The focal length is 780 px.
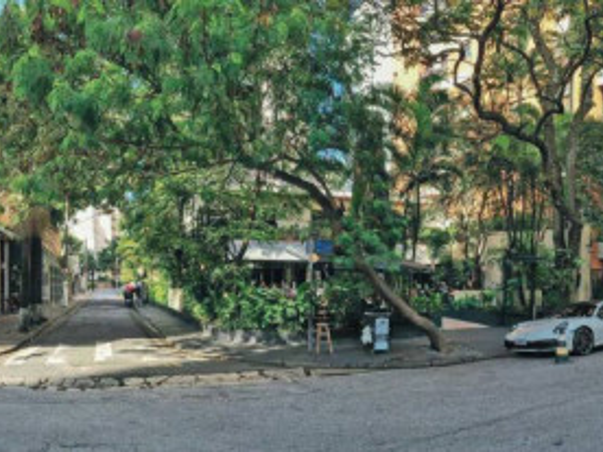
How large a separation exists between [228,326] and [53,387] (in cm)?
758

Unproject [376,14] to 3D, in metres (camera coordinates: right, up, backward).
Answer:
(1.67, 4.87, -18.15)

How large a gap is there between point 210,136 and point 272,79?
1.54 m

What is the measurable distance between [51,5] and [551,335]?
12.0 m

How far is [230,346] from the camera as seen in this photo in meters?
19.1

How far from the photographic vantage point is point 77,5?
1226 cm

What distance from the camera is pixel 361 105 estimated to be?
1444 centimetres

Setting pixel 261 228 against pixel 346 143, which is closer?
pixel 346 143

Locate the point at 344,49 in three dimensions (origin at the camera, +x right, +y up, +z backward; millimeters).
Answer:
(752, 3322, -14740)

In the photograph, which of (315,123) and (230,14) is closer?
(230,14)

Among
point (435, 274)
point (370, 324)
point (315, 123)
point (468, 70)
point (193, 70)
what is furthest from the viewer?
point (468, 70)

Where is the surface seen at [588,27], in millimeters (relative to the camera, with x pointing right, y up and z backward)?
(6328, 4441, -18152)

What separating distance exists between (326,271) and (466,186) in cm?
580

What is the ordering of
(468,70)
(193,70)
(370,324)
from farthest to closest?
(468,70)
(370,324)
(193,70)

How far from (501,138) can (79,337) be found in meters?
13.3

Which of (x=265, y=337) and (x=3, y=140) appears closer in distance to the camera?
(x=3, y=140)

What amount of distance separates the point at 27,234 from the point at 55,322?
6.21 metres

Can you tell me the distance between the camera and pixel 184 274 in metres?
21.0

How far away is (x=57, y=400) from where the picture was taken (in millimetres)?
10701

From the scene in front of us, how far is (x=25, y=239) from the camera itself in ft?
84.5

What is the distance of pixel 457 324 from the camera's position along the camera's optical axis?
91.1 ft

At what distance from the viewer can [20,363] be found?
1566cm

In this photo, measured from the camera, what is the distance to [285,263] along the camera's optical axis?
126ft
